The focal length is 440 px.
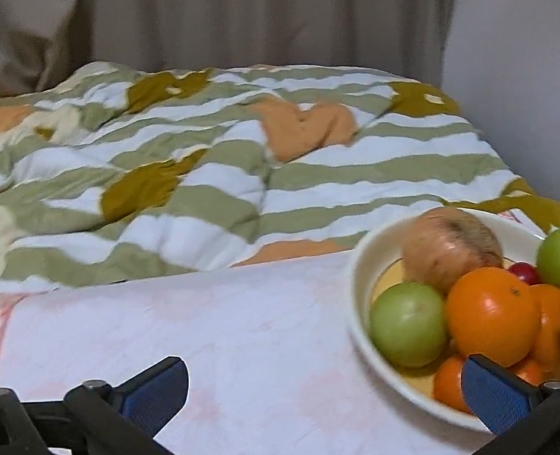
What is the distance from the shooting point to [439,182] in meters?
0.756

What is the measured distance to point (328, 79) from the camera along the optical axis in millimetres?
1144

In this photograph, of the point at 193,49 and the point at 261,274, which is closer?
the point at 261,274

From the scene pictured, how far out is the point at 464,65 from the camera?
1153 millimetres

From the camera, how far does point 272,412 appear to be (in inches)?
9.66

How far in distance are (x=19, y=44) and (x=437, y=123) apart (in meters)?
1.174

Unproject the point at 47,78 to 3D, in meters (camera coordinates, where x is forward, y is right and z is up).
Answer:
(1.157, -0.709, 0.457)

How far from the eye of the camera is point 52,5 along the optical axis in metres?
0.985

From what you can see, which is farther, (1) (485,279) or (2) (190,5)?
(2) (190,5)

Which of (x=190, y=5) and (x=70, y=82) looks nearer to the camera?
(x=70, y=82)

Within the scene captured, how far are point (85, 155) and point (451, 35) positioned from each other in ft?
3.496

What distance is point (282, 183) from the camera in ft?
2.559

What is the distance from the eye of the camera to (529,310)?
0.699 ft

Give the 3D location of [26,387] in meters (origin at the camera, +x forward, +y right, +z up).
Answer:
(0.253, -0.177, -0.104)

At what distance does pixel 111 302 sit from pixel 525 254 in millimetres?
332

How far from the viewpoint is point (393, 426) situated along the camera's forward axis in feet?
0.771

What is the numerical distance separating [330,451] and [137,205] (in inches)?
22.48
